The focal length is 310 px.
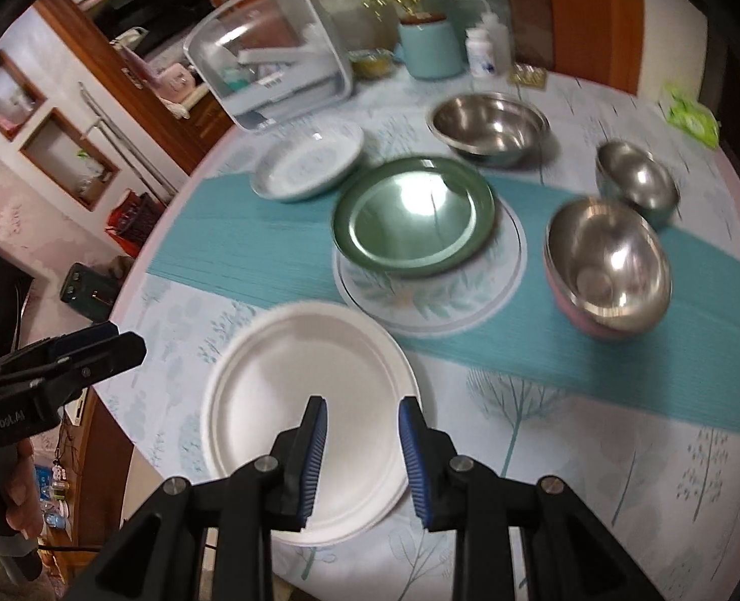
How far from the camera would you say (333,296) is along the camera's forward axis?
1.022 feet

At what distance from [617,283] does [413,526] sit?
26.1 cm

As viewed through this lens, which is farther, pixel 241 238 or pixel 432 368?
pixel 241 238

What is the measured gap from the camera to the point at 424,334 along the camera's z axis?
266 mm

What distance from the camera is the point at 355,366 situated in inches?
10.68

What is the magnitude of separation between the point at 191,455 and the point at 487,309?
0.352m

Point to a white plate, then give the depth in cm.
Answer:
[281, 389], 28.2 cm

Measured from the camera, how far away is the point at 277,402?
276mm

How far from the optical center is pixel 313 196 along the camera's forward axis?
0.394 metres

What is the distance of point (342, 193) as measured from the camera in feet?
1.142

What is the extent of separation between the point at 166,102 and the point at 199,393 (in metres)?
1.424

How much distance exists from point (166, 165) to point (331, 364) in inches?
60.86

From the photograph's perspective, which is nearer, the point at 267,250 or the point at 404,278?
the point at 404,278

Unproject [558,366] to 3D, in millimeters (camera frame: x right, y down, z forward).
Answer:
(158, 52, 218)

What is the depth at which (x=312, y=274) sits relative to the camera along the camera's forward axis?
1.094 ft

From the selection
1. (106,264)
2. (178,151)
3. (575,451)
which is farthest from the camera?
(106,264)

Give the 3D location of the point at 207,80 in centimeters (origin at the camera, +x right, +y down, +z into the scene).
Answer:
(-29.9, -42.6, 41.2)

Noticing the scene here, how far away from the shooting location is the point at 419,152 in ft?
1.231
